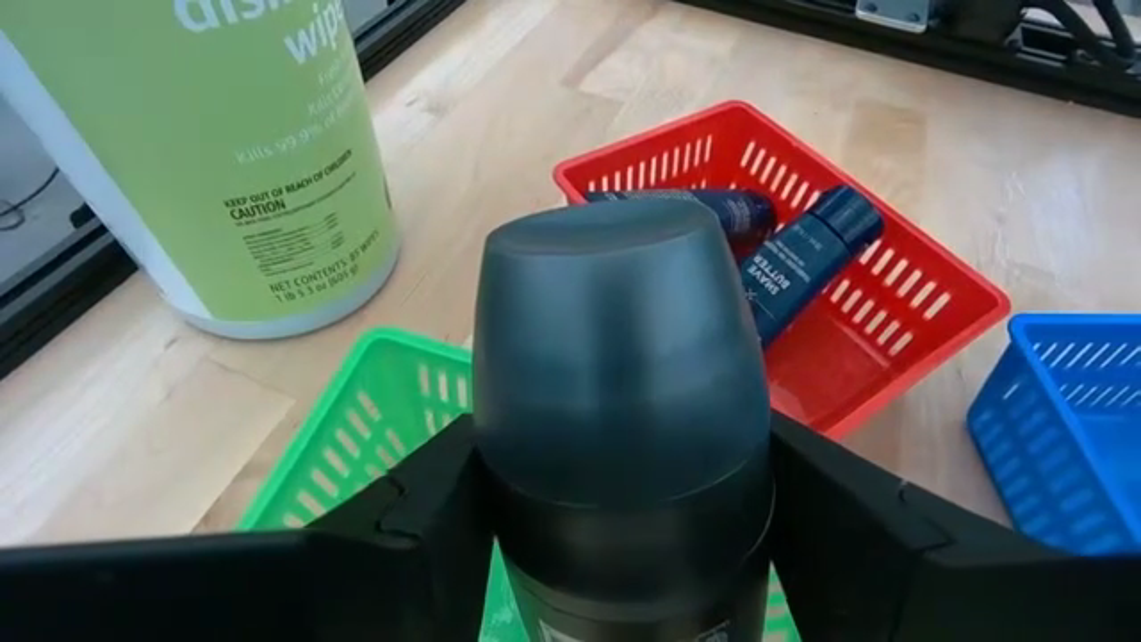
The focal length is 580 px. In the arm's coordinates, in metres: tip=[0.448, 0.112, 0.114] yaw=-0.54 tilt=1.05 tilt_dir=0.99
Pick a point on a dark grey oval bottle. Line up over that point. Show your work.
Dark grey oval bottle: pixel (621, 321)
Where the gripper would land: (628, 427)
Gap right in the image ≈ -0.007 m
Gap up in the image ≈ -0.009 m, ignoring height (the point only appears above the landing spot because of the viewpoint)
Image right, in the arm's axes = (cos(yaw), sin(yaw)) = (cos(-0.54), sin(-0.54)) = (0.858, -0.514)
Image up, in the arm's axes = (-sin(yaw), cos(yaw)) = (0.514, 0.858)
Move = gap right · image right + gap up · image up = -0.007 · (0.858, -0.514) + (-0.009) · (0.514, 0.858) = (-0.011, -0.004) m
New position = tip + move = (0.448, 0.112) + (-0.011, -0.004) = (0.437, 0.108) m
Distance to move = √((-0.011)² + (-0.004)²) = 0.012 m
Already lined up (within 0.02 m)? 0.012 < 0.02, so yes
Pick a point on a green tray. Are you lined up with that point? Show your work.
Green tray: pixel (348, 444)
Where the gripper would land: (628, 427)
Gap right in the image ≈ -0.080 m
Gap up in the image ≈ 0.036 m, ignoring height (the point only appears below the landing spot because of the viewpoint)
Image right, in the arm's axes = (cos(yaw), sin(yaw)) = (cos(-0.54), sin(-0.54)) = (0.858, -0.514)
Image up, in the arm's axes = (-sin(yaw), cos(yaw)) = (0.514, 0.858)
Move = gap right · image right + gap up · image up = -0.080 · (0.858, -0.514) + 0.036 · (0.514, 0.858) = (-0.050, 0.072) m
New position = tip + move = (0.448, 0.112) + (-0.050, 0.072) = (0.398, 0.184) m
Distance to move = √((-0.050)² + 0.072²) = 0.088 m
Lined up (within 0.02 m)? 0.088 ≥ 0.02, so no
